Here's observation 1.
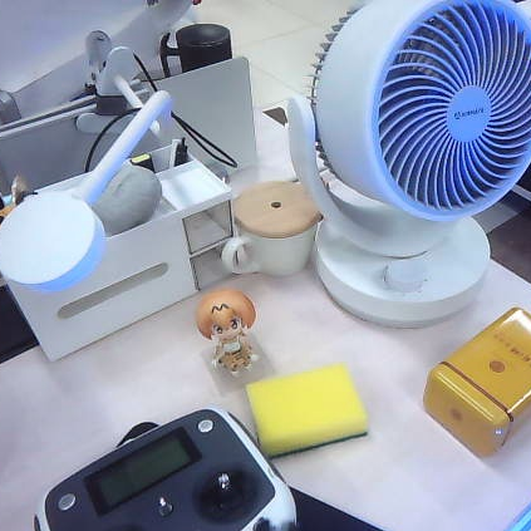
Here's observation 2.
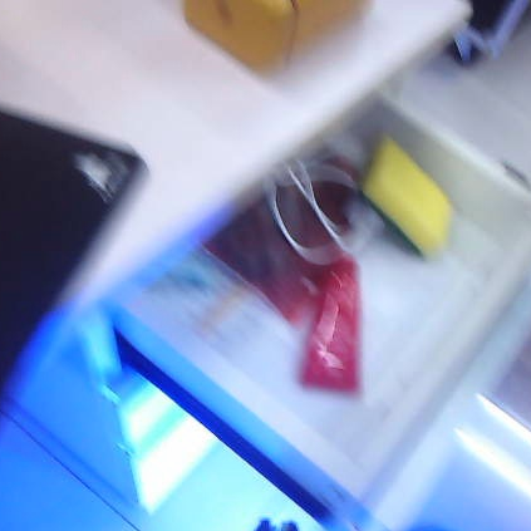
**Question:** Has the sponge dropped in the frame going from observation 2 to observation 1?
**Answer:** Yes

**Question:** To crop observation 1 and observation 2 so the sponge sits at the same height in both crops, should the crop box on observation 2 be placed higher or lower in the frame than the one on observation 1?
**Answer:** Higher

